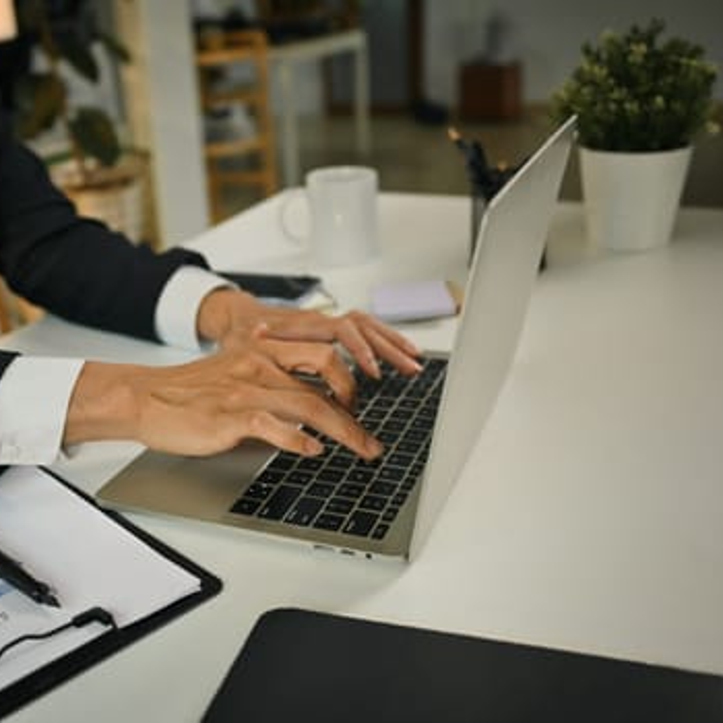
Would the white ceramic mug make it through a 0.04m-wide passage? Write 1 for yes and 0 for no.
0
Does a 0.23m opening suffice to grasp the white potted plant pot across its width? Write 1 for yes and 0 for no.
1
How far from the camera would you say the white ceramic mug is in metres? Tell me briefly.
About 1.49m from the camera.
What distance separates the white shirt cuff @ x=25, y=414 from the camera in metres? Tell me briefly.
1.03m, roughly.
